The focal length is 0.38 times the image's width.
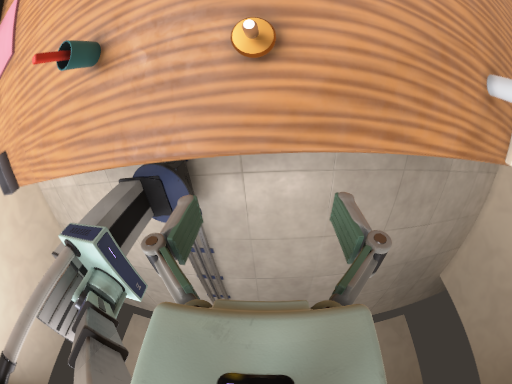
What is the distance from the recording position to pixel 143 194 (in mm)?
1049

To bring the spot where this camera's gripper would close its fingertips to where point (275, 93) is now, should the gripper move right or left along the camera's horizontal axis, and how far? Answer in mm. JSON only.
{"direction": "right", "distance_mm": 27}

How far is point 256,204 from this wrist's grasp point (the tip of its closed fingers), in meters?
1.236

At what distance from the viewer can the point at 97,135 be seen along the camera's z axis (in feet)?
1.152

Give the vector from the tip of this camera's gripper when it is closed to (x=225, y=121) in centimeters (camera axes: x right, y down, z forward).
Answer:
(-6.3, -14.0, 19.8)

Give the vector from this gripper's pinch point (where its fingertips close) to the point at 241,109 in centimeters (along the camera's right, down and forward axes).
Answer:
(-3.3, -15.7, 18.5)

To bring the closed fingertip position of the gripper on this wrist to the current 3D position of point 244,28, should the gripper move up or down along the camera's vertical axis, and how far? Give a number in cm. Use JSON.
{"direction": "up", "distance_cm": 21.6}

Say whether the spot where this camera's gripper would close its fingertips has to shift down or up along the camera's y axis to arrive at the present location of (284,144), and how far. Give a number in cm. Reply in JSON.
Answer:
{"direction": "up", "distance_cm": 10.0}

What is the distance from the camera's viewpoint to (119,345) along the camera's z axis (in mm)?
172

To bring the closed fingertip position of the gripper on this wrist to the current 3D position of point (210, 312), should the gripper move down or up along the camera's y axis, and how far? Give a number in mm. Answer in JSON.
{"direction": "down", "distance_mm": 25}

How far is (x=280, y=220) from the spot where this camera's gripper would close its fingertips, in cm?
132.6

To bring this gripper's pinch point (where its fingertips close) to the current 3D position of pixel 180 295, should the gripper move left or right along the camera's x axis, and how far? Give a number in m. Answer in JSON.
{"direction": "left", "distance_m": 0.040}

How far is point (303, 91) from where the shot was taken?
296 millimetres

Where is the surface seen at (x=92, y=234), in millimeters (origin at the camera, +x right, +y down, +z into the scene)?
(-544, 142, 471)

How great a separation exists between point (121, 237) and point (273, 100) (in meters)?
0.979

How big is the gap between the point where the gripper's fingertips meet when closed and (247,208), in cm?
126.4

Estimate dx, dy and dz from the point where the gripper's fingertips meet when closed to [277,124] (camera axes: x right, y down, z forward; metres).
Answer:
(0.032, -0.132, 0.196)

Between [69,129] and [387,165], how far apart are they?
5.416 ft

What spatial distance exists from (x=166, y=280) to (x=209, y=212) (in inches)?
54.96

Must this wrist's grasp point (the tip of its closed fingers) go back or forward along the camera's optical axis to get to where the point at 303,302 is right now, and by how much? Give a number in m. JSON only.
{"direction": "back", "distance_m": 0.081}
